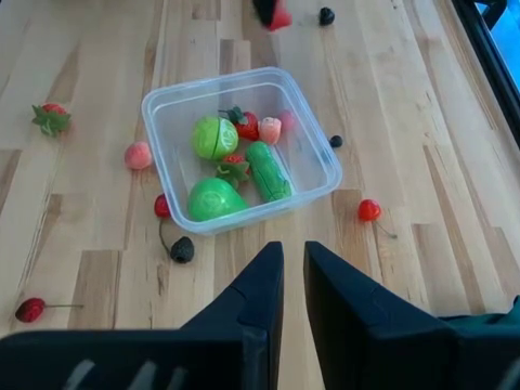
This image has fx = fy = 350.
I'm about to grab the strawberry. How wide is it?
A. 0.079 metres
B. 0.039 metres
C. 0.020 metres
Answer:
B
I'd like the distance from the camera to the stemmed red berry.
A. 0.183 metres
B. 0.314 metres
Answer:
B
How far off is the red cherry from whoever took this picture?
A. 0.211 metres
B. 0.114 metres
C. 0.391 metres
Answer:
C
